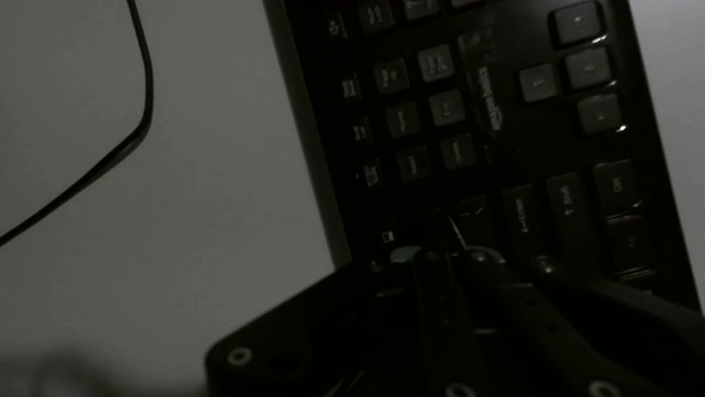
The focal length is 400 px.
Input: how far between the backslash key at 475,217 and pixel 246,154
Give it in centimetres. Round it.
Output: About 12 centimetres apart.
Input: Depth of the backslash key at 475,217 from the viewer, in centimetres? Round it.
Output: 17 centimetres or so.
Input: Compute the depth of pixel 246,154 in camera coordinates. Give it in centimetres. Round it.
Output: 21 centimetres.
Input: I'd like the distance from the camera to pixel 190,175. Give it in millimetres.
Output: Around 211 millimetres.
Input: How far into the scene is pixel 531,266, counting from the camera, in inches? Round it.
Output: Close to 5 inches.
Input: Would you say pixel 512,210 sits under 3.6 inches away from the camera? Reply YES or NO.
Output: NO
